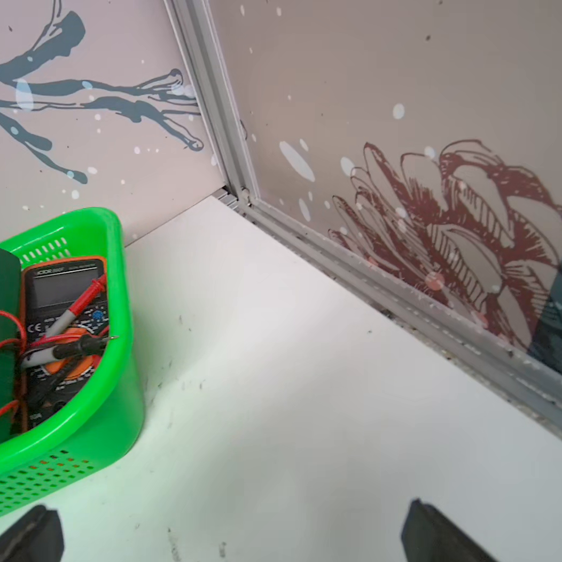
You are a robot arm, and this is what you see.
Query: Before grasping the multimeter near x=57, y=281, should you move the gripper right?
A. Yes
B. No
Result: B
Query: How far is the green basket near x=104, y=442 from where the fingertips are?
A. 0.299 meters
B. 0.180 meters
Result: B
Query: What's the z-distance of the multimeter near x=57, y=281 from the camera?
A. 0.162 meters
B. 0.115 meters
C. 0.230 meters
D. 0.325 meters
Result: D
